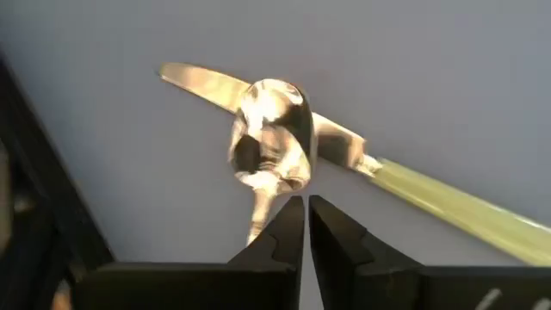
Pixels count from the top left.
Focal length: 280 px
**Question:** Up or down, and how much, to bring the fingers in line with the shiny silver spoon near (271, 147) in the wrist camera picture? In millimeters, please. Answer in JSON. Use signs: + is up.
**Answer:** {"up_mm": 18}

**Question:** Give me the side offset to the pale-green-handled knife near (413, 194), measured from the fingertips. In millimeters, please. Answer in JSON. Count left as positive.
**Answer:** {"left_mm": -59}

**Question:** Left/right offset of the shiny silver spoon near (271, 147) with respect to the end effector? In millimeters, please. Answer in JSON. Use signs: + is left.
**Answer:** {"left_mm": 13}

